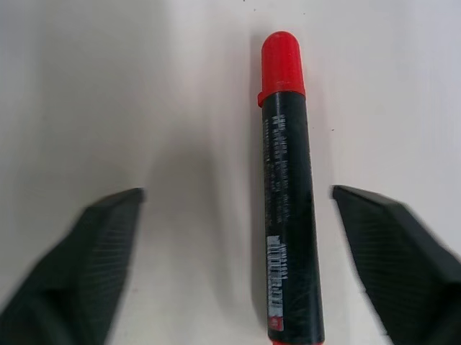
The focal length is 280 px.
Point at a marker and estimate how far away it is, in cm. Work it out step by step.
Pixel: (288, 194)
Edges: (264, 190), (312, 187)
Apparent size = sqrt((312 - 264)^2 + (190 - 187)^2) = 48 px
Real size: about 1.7 cm
Distance = focal length * real size / apparent size = 280 * 1.7 / 48 = 9.9 cm
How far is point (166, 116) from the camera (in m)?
0.118
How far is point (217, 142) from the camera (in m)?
0.119
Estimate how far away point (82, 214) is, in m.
0.072
